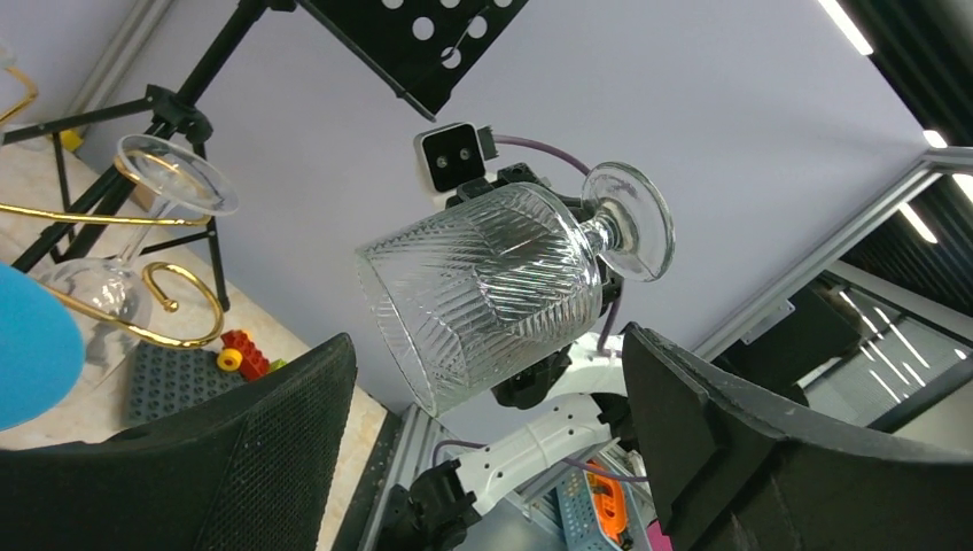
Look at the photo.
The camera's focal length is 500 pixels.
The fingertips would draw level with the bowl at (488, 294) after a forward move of 0.7 inches.
